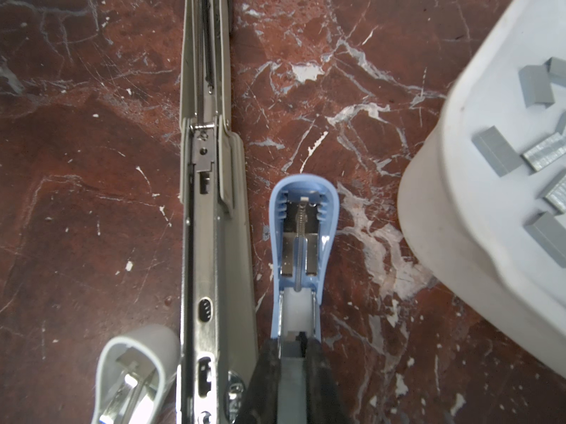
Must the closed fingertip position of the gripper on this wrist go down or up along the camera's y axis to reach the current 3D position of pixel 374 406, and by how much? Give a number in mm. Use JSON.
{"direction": "down", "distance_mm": 39}

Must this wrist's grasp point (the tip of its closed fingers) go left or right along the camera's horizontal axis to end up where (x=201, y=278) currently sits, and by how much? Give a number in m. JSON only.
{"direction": "left", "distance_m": 0.037}

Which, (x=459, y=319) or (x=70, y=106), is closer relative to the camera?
(x=459, y=319)

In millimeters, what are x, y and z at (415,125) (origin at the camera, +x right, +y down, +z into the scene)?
(85, -52, 152)

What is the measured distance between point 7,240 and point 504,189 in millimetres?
290

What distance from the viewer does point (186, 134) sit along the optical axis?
4.80 inches

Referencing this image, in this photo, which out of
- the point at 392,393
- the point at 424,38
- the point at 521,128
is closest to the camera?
the point at 392,393

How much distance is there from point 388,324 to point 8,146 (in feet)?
0.824

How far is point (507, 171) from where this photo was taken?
0.135 meters

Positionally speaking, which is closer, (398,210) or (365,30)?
(398,210)

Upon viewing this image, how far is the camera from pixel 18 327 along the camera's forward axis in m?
0.130

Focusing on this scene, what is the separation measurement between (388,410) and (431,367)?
0.095 feet

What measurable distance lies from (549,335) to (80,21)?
0.308 meters

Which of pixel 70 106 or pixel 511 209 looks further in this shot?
pixel 70 106

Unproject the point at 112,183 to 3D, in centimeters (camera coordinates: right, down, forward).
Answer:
(-10.4, -1.6, 14.9)

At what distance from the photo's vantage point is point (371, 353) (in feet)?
0.399

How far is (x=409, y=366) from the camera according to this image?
0.392ft

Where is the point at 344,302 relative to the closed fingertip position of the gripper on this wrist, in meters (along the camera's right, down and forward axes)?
(0.032, -0.005, 0.034)

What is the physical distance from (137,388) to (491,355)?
169 mm

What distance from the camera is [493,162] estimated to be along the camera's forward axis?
0.138 m

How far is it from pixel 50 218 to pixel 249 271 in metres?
0.123

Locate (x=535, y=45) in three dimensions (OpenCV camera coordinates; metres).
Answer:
(0.171, -0.106, 0.159)

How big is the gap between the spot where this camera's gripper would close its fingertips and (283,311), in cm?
1.8

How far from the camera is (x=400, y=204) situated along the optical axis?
12.5 centimetres

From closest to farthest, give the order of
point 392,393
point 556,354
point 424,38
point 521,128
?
point 556,354, point 392,393, point 521,128, point 424,38

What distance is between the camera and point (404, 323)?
124 mm

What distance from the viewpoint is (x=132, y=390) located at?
0.334 feet
